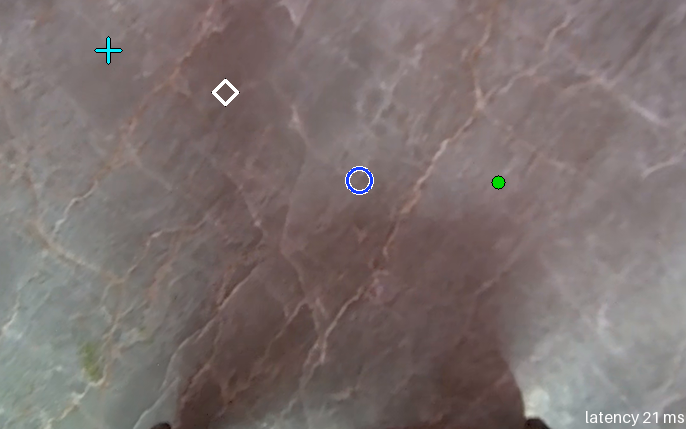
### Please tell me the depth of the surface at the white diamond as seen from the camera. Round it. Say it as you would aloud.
Ten centimetres.

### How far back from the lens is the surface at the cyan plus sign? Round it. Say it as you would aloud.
Ten centimetres.

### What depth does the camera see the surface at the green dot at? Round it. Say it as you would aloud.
Nine centimetres.

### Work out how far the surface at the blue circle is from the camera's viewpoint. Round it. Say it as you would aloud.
Ten centimetres.

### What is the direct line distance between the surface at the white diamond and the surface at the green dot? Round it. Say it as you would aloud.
Six centimetres.

